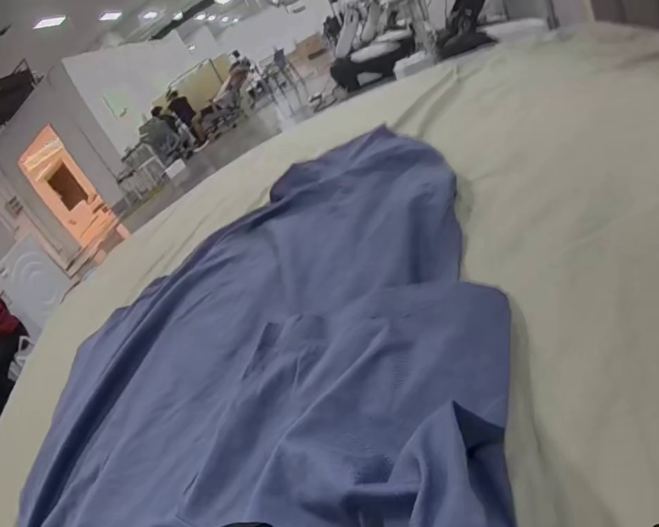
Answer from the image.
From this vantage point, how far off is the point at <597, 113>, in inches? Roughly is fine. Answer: 14 in.
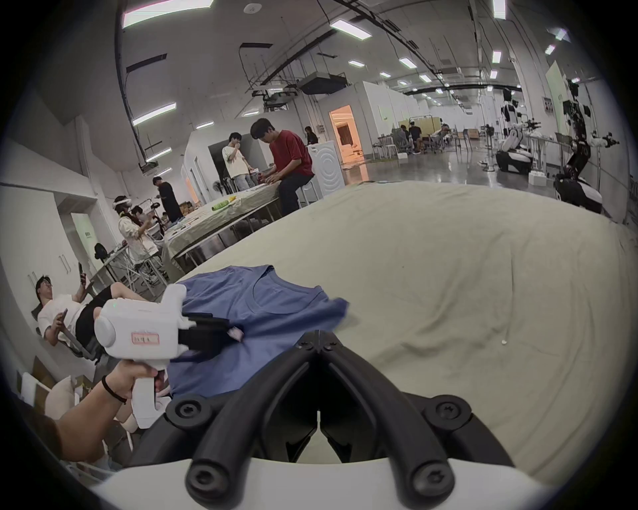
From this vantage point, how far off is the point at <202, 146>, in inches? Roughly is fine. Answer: 195 in.
